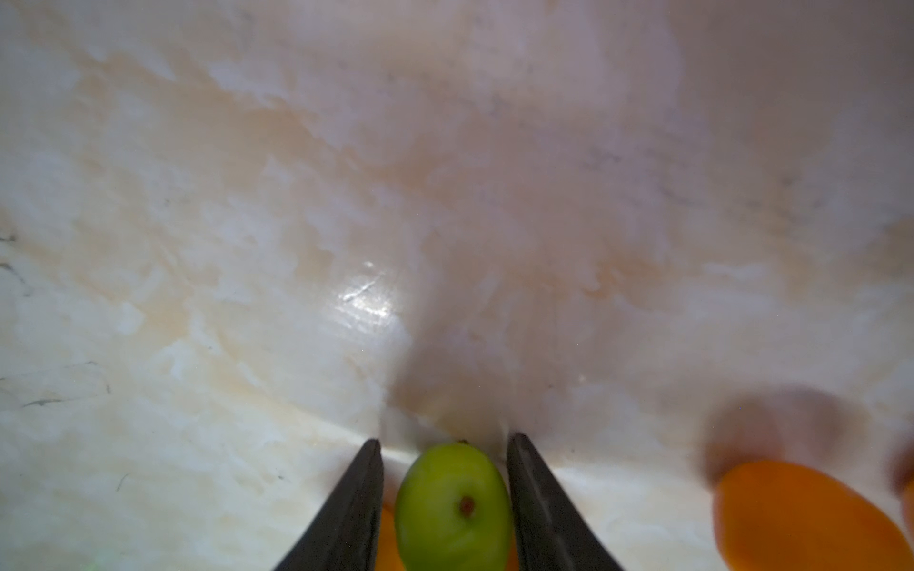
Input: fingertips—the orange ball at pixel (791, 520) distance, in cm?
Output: 8.0 cm.
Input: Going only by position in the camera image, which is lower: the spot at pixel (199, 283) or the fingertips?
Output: The fingertips.
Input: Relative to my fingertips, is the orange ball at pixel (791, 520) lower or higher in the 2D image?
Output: Lower.
